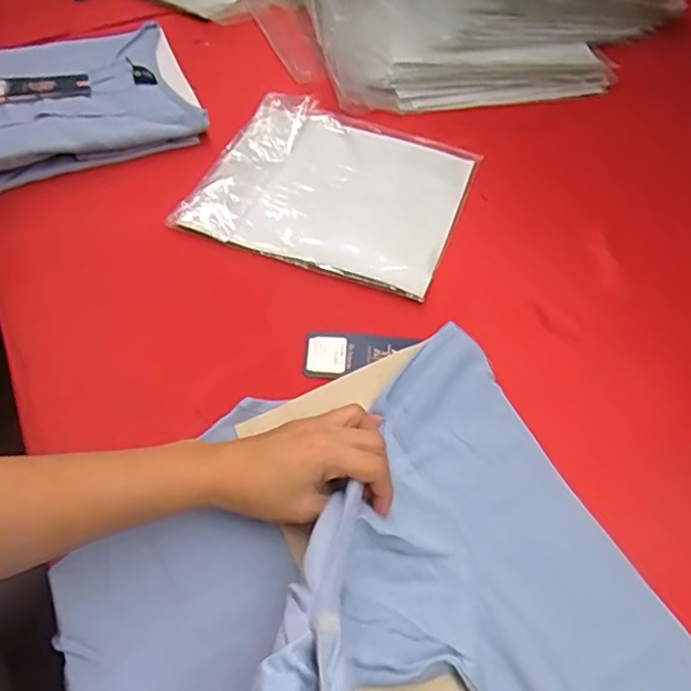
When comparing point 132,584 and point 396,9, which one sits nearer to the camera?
point 132,584

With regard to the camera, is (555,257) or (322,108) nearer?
(555,257)

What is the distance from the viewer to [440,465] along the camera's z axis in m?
0.45

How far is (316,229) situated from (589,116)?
37.4 centimetres

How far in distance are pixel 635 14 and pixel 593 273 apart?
1.470ft

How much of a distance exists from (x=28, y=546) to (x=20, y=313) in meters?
0.28

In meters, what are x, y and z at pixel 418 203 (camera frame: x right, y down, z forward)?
(0.075, -0.144, 0.600)

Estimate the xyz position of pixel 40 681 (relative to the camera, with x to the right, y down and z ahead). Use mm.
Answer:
(-484, 534, 937)

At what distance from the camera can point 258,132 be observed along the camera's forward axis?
663mm

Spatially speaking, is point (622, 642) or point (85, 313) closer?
point (622, 642)

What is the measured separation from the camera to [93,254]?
1.900ft

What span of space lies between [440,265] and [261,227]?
18.2 centimetres

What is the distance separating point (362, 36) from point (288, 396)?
1.471ft

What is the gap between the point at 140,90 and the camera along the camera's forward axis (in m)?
0.68

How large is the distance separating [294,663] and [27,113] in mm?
621

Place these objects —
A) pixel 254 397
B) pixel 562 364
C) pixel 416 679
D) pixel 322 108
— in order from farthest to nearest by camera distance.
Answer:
1. pixel 322 108
2. pixel 562 364
3. pixel 254 397
4. pixel 416 679

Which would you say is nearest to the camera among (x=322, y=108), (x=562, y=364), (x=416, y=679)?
(x=416, y=679)

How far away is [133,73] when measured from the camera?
69.1 centimetres

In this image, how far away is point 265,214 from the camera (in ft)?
1.98

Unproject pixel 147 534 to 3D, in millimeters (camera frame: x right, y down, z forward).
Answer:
(-135, 129, 403)

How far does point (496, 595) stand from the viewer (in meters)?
0.39

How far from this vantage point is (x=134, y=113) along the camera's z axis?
65.8 centimetres

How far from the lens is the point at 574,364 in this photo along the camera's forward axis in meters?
0.53
